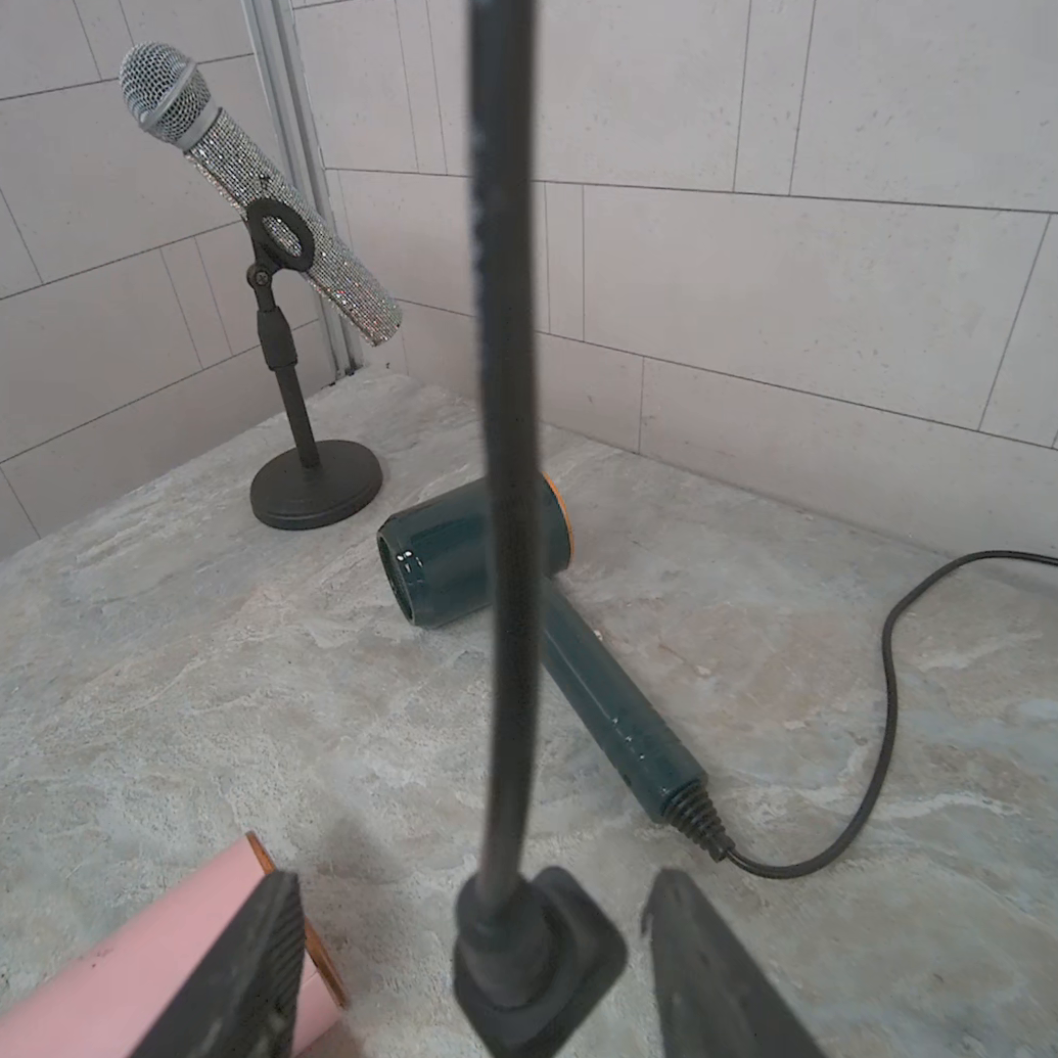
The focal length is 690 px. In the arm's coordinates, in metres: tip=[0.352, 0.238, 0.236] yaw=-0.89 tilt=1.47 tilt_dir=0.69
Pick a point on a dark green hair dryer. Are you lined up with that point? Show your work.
Dark green hair dryer: pixel (429, 537)
Where the gripper would land, going straight down: (475, 901)
Offset right in the image ≈ -0.047 m
Offset up in the image ≈ 0.301 m
Image right, in the arm's axes = (cos(yaw), sin(yaw)) = (cos(-0.89), sin(-0.89)) = (0.629, -0.777)
Image up, in the arm's axes = (-sin(yaw), cos(yaw)) = (0.777, 0.629)
Move = offset right × image right + offset up × image up = -0.047 × (0.629, -0.777) + 0.301 × (0.777, 0.629) = (0.204, 0.226) m
Target = tip + move = (0.352, 0.238) + (0.204, 0.226) = (0.556, 0.464) m
Distance to move = √(0.204² + 0.226²) = 0.304 m
Lined up (within 0.02 m)? 0.304 ≥ 0.02, so no
